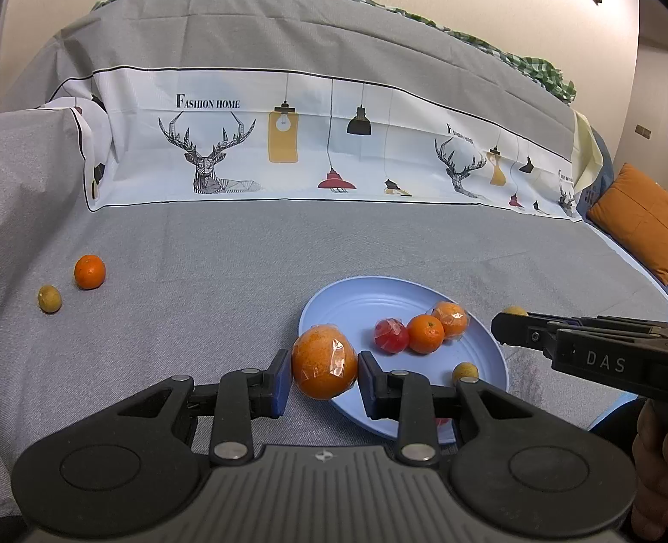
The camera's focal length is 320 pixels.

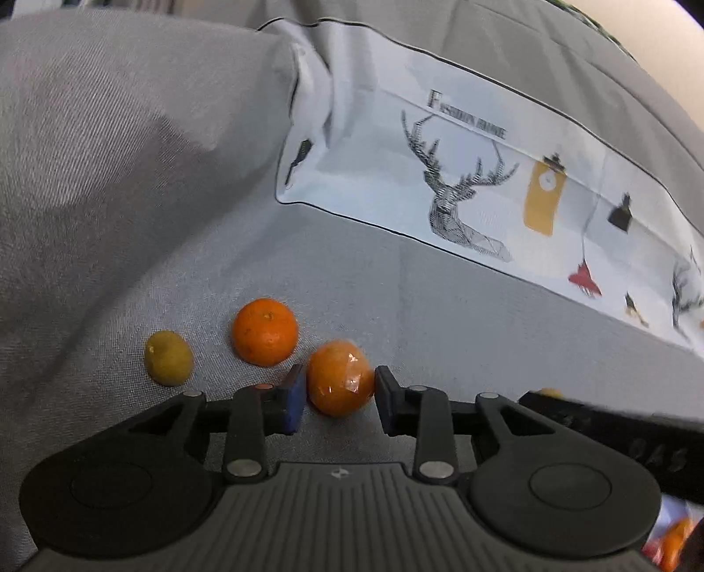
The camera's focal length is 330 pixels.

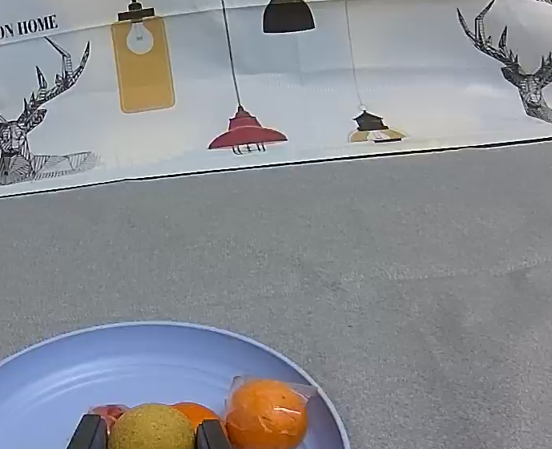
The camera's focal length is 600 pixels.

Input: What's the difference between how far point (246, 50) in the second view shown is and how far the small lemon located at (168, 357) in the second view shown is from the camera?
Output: Approximately 30 mm.
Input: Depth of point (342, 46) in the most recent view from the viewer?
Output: I'd estimate 664 mm.
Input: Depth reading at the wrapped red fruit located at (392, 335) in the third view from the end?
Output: Roughly 280 mm.
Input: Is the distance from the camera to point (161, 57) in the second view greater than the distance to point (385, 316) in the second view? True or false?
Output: False
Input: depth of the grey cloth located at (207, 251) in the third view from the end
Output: 370 mm from the camera.
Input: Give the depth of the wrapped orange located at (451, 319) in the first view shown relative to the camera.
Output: Roughly 303 mm.
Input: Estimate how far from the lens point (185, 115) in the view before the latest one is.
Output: Roughly 122 mm from the viewpoint.
